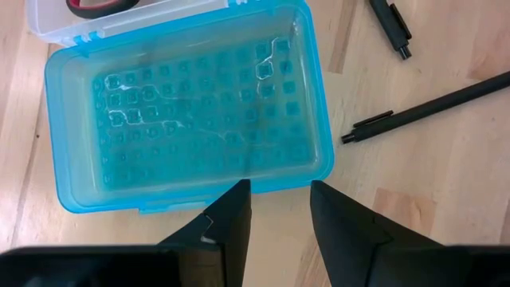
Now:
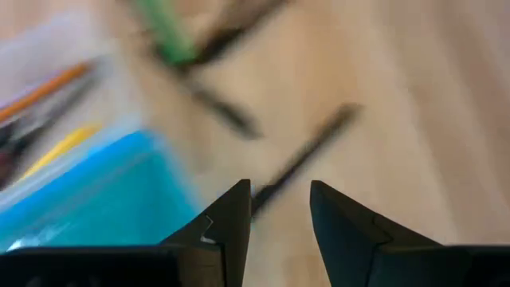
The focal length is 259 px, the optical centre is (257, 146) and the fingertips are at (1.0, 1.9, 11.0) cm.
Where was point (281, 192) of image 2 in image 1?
[409, 127]
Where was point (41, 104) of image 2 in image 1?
out of view
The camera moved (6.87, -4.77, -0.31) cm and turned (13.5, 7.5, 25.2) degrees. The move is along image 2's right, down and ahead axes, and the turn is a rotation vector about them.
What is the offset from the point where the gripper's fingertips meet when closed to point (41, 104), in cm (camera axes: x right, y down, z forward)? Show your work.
Match in image 1: out of view, so can't triangulate
Depth by eye ≈ 23.9 cm
Right of the camera ≈ -20.2 cm
Down from the camera ≈ -3.9 cm
Offset = (right, down, depth) - fingertips = (-20.2, -3.9, 23.9) - (1.0, 1.9, 11.0) = (-21.2, -5.8, 12.9) cm
Between the fingers? no
